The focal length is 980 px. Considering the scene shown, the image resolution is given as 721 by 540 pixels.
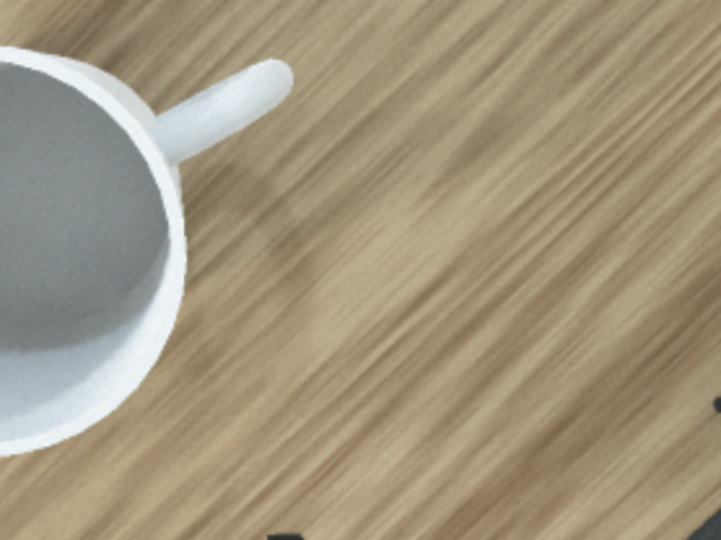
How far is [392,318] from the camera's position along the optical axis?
0.320 m

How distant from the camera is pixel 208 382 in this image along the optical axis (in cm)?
31.3

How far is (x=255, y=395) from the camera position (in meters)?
0.316

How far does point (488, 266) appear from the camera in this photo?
1.058 feet

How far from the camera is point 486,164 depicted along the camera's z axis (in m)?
0.316

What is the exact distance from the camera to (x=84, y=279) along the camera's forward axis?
295 mm

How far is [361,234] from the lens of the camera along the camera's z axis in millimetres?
313

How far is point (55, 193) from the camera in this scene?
0.288 meters
